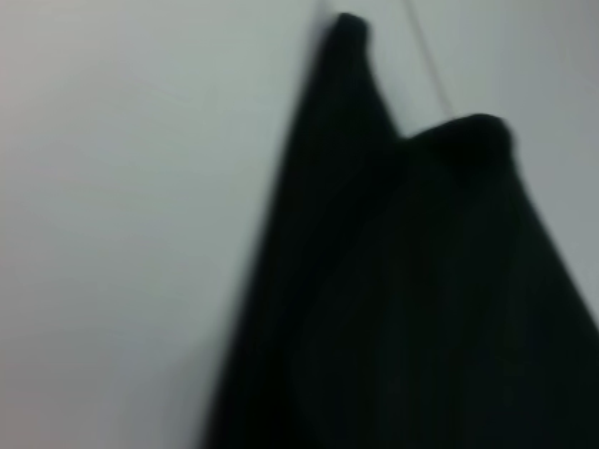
The distance separating the point at (x=39, y=273) and the pale desk at pixel (x=39, y=249) is roughly 0.4 cm.
The pale desk at pixel (x=39, y=249) appears at a camera distance of 15.2 cm.
Of the point at (x=39, y=273) and the point at (x=238, y=173), the one farther from the camera is the point at (x=238, y=173).
Of the point at (x=268, y=120) and the point at (x=395, y=215), the lower depth value goes to the point at (x=268, y=120).
Comparing how far the point at (x=273, y=112) and the point at (x=336, y=5) are from the camera, the nearer is the point at (x=273, y=112).
The camera's distance to the point at (x=275, y=26) comes out to 24.1 cm.
